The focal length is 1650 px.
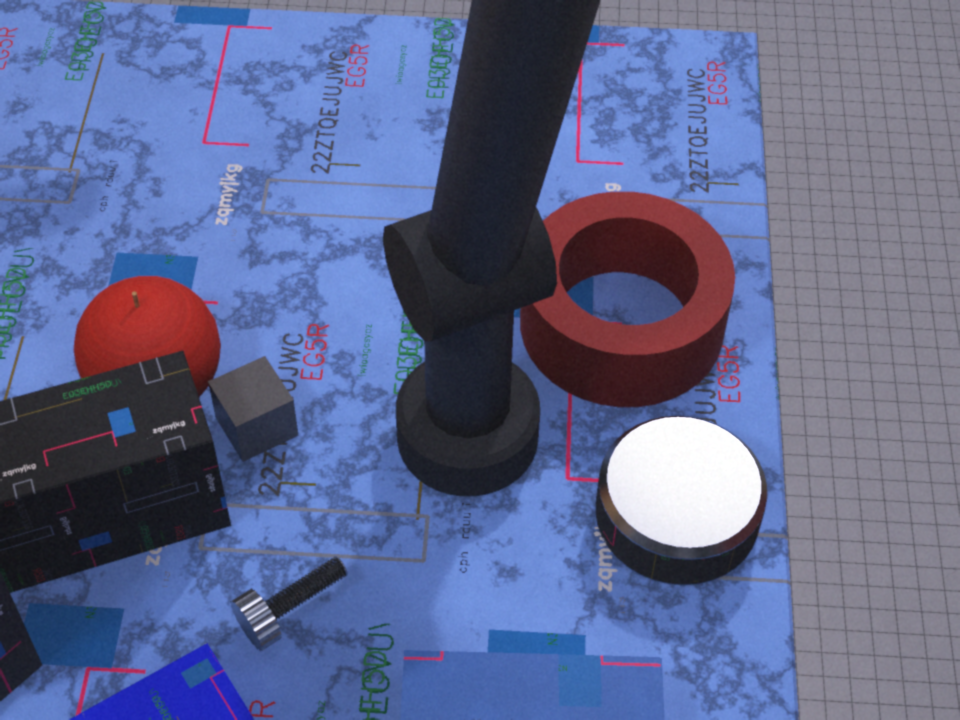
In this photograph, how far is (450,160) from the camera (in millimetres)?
659

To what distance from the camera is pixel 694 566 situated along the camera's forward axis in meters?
0.812

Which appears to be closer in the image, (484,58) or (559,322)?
(484,58)

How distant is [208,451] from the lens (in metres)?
0.790

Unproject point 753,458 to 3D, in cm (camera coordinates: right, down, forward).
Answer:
(13.9, 5.0, 83.6)

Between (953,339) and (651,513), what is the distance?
1058mm

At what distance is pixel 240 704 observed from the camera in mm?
763

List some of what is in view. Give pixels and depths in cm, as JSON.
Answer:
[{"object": "bolt", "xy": [268, 611], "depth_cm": 79.0}, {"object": "can", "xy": [680, 500], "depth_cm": 82.0}]

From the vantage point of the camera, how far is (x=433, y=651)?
2.539ft

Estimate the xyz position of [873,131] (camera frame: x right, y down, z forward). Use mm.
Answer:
(470, -273, 1965)

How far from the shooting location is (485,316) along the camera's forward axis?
75.3 centimetres

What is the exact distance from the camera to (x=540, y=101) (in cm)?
59.8

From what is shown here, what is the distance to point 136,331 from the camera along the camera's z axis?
2.749 ft

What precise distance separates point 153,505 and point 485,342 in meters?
0.184

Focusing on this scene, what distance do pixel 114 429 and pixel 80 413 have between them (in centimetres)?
2.0

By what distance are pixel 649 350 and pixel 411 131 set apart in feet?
0.813

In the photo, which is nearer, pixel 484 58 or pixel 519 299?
pixel 484 58

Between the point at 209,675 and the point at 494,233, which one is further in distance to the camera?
the point at 209,675
